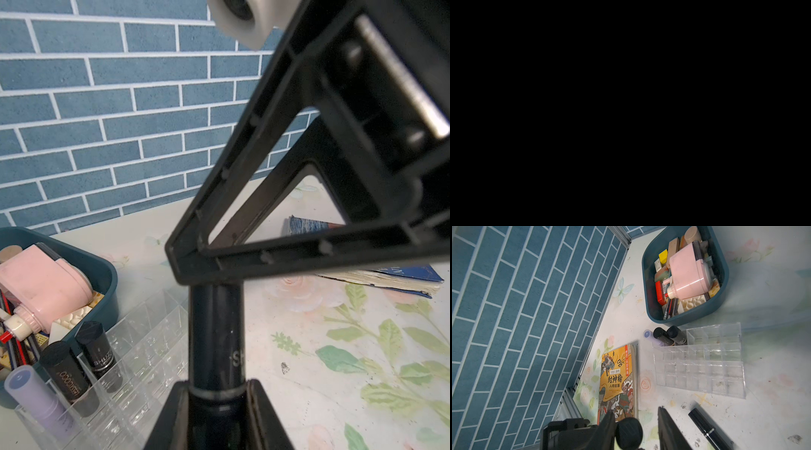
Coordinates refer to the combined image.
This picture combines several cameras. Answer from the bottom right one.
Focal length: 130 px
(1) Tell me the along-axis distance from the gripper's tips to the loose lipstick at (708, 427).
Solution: Approximately 70 millimetres
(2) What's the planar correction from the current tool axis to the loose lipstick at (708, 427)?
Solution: 127 millimetres to the right; 130 millimetres down
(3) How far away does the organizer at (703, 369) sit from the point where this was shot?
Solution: Approximately 252 millimetres
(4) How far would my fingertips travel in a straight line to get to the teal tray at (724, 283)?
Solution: Approximately 231 millimetres
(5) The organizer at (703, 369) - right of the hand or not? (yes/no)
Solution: Yes
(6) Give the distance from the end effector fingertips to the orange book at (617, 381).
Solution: Approximately 296 millimetres
